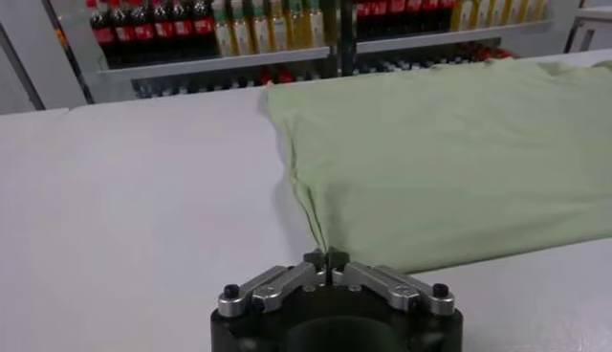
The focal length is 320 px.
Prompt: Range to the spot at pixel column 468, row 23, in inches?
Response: Approximately 51.7 inches.

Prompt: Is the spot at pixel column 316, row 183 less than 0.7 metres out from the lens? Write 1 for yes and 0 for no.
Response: 1

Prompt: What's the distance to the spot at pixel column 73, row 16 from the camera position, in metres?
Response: Close to 1.089 metres.

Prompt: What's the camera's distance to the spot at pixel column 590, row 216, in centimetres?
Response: About 26.4 centimetres from the camera.

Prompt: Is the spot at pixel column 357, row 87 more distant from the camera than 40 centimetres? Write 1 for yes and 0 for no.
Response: 1

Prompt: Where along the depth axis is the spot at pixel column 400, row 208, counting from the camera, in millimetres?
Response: 285 millimetres.

